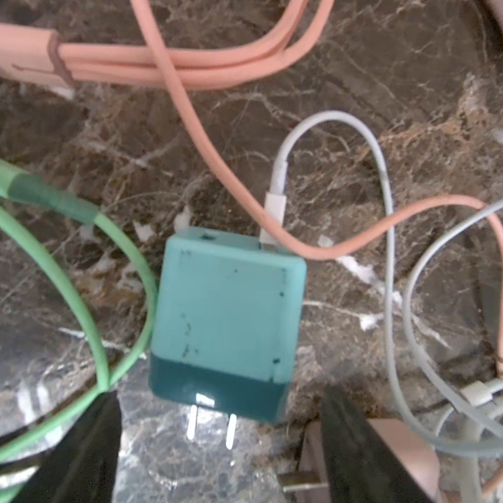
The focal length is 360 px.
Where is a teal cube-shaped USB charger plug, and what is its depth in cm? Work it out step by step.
Position in the image: (233, 287)
Edges: (157, 313), (297, 334)
Apparent size = √((297 − 157)² + (334 − 313)²) = 142 px
Physical size ≈ 4.0 cm
Depth = focal length × physical size / apparent size = 360 × 4.0 / 142 = 10.1 cm
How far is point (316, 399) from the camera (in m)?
0.146
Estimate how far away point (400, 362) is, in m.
0.155
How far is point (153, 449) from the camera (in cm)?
12.8
